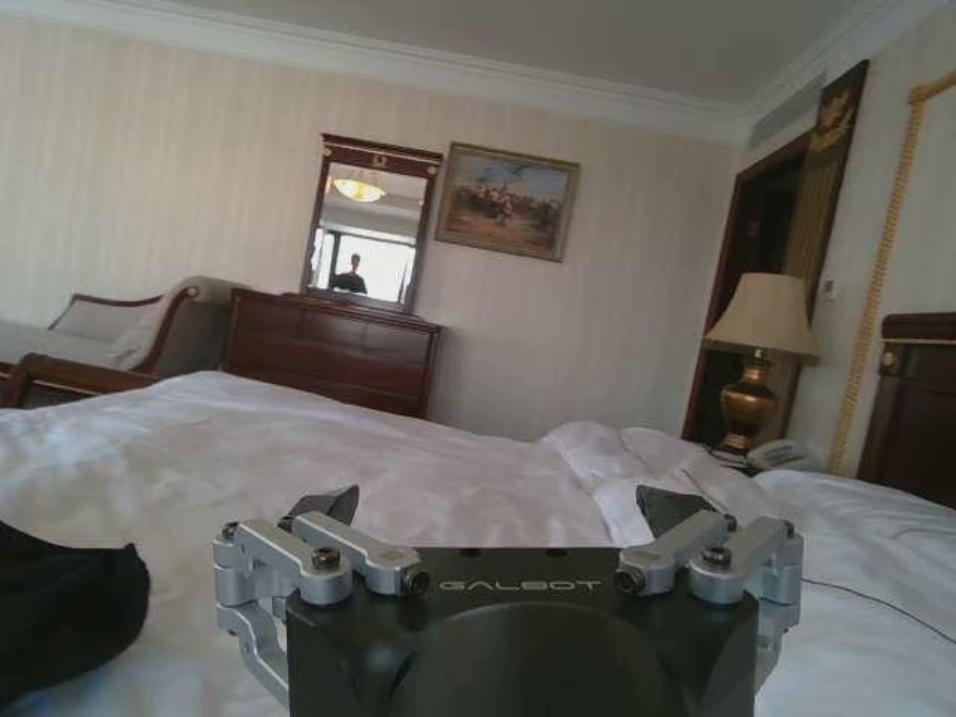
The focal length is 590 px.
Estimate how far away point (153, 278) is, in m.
3.67
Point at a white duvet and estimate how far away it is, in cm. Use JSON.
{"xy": [174, 459], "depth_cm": 90.5}
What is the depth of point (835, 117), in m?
2.45
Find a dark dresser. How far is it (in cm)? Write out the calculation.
Location: (336, 350)
Endpoints: (230, 331), (431, 369)
Apparent size = √((431 − 230)² + (369 − 331)²) = 205 px
Physical size ≈ 112.2 cm
Distance from the camera = focal length × physical size / apparent size = 590 × 112.2 / 205 = 322.9 cm
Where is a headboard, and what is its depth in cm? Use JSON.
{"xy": [911, 436], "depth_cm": 167.8}
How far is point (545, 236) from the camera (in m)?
3.58
